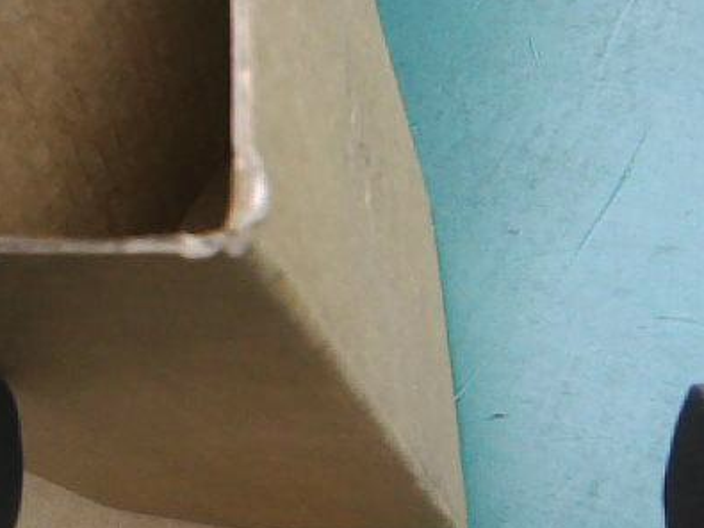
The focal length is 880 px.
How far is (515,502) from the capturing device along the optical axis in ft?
0.780

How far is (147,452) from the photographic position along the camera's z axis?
165mm

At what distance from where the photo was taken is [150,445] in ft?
0.514

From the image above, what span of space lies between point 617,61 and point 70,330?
226 mm

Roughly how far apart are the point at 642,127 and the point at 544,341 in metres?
0.075

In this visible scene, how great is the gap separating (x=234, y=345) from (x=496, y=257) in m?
0.174

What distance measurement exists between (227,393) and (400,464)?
0.143 ft

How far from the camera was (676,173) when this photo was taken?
0.264 m

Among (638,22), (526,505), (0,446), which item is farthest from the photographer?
(638,22)

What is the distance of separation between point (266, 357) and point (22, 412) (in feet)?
0.204

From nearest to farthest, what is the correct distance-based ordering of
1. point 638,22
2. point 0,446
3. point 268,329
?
point 268,329
point 0,446
point 638,22

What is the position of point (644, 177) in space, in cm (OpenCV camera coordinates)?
(8.8, -2.6, 26.6)

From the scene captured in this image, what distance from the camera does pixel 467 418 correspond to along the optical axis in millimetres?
249

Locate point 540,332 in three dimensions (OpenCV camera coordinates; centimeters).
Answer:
(5.4, 1.9, 25.3)

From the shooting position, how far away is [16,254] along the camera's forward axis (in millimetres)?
83

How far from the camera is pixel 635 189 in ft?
0.868

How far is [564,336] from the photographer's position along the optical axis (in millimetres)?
252

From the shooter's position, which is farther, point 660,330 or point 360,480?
point 660,330

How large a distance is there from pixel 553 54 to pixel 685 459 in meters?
0.193

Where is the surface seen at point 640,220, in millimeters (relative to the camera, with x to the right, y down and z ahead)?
(85, -13, 261)

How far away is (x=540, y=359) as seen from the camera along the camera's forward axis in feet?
0.821

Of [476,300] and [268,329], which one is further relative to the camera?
[476,300]

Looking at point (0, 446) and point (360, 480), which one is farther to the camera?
point (360, 480)
